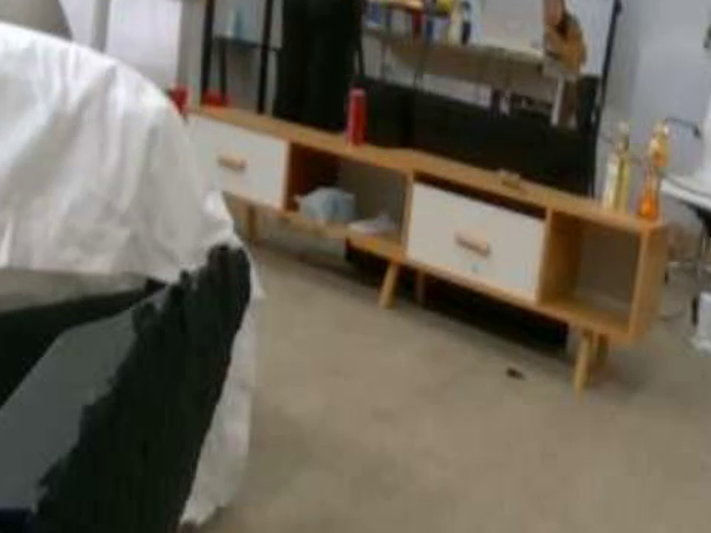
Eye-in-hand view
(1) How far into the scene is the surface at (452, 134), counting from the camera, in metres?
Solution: Measured from the camera, the surface at (452, 134) is 2.277 m away.
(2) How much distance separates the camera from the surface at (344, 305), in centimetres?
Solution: The surface at (344, 305) lies at roughly 222.0 cm from the camera.
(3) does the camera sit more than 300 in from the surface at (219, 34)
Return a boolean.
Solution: False
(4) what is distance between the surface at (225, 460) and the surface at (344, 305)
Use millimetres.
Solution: The distance separating the surface at (225, 460) and the surface at (344, 305) is roughly 1143 mm.
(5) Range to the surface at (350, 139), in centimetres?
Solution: In camera coordinates, the surface at (350, 139) has a depth of 233.7 cm.
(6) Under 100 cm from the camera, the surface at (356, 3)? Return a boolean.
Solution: False
